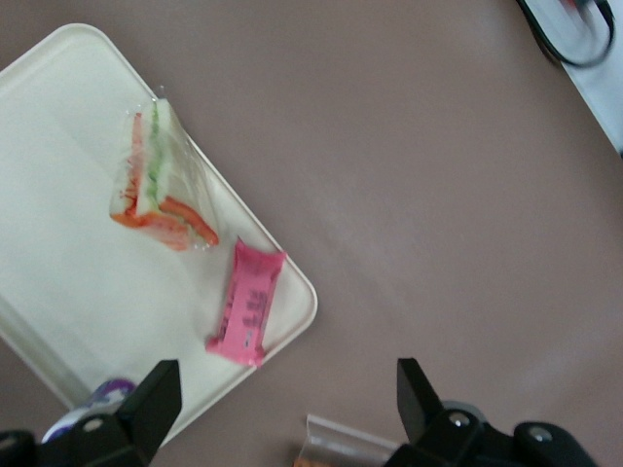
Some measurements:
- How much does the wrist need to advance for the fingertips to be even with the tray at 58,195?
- About 23.1 centimeters, forward only.
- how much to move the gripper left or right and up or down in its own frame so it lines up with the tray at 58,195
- Go 25.2 centimeters to the left and 6.4 centimeters up.
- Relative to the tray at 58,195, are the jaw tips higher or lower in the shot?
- In the shot, the jaw tips appear lower than the tray at 58,195.
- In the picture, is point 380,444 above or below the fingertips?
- In the picture, point 380,444 is below the fingertips.
